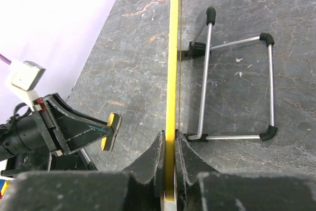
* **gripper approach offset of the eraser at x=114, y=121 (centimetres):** 14.0
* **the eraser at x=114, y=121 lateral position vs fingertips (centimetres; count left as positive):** +10.4
